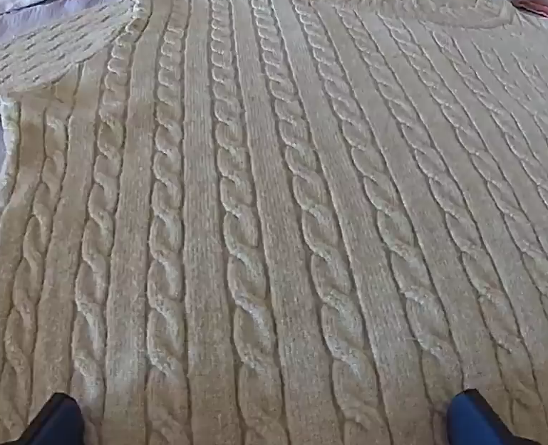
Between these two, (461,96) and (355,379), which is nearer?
(355,379)

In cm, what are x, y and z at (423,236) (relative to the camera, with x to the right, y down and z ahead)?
(5.2, 0.4, 14.8)

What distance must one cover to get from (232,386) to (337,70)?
17.3cm

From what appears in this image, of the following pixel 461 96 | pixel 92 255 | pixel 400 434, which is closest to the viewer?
pixel 400 434

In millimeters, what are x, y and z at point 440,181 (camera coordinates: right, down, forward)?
(67, -18, 168)

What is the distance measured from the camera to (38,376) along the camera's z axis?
10.7cm

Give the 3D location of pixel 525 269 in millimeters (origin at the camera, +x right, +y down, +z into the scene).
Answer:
(91, 14, 140)

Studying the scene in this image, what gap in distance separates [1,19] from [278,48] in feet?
0.92

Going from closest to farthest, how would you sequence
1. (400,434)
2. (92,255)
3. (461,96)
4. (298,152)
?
(400,434) → (92,255) → (298,152) → (461,96)

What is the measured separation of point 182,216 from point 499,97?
181mm

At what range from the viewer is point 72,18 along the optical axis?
292 millimetres

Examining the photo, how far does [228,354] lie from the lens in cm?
11.5

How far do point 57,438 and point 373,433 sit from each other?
0.08 m

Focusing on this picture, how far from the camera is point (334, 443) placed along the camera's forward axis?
99 millimetres

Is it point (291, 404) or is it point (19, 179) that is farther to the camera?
point (19, 179)

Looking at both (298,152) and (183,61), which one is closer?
(298,152)

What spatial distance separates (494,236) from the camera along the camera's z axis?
14.9 cm

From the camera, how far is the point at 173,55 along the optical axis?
22.9 centimetres

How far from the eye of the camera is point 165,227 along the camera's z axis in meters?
0.14

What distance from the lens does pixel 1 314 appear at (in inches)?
4.62

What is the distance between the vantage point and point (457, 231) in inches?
5.90

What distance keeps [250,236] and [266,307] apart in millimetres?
27

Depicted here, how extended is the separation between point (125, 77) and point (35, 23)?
0.18 metres
